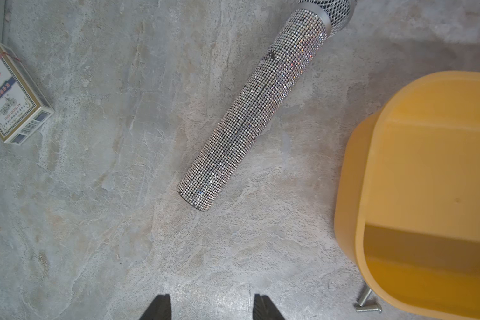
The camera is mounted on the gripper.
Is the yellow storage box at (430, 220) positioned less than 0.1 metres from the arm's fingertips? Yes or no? No.
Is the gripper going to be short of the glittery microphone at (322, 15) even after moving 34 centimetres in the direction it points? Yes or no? No.
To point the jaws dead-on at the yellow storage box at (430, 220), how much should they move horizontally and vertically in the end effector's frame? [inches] Right 8.3 inches, down 1.5 inches.
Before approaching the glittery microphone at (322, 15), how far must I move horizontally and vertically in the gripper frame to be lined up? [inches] Right 3.5 inches, up 4.8 inches.
